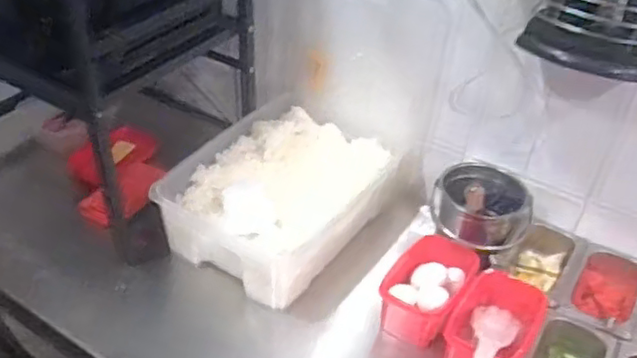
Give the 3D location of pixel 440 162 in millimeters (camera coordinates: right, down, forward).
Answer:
(215, -29, 1162)

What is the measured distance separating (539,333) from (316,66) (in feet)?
2.00

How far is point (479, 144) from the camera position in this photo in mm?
1094

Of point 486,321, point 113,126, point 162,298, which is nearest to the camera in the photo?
point 486,321

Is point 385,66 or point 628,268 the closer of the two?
point 628,268

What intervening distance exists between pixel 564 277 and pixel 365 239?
32.6 cm

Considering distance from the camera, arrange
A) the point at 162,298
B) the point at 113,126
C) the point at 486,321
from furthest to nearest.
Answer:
the point at 113,126 > the point at 162,298 > the point at 486,321

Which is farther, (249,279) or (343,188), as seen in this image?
(343,188)

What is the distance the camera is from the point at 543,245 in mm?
1119

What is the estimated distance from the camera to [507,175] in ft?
3.48

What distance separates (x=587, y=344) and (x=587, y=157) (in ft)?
0.92

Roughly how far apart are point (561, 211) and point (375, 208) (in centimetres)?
30.0

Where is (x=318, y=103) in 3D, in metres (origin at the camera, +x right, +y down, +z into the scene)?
(-0.001, -0.144, 1.239)

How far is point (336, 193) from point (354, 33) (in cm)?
28.1

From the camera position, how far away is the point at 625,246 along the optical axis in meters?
1.05

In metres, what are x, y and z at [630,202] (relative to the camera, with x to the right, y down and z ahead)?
(0.473, 0.036, 1.015)

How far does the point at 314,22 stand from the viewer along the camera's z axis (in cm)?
116.1

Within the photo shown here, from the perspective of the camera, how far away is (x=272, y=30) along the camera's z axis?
1204mm

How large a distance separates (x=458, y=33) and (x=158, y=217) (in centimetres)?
56.1

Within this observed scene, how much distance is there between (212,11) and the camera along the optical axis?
1.03 m

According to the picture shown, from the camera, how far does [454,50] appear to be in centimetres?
102.7

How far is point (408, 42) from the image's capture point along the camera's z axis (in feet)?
3.54

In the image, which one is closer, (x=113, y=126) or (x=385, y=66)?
(x=385, y=66)
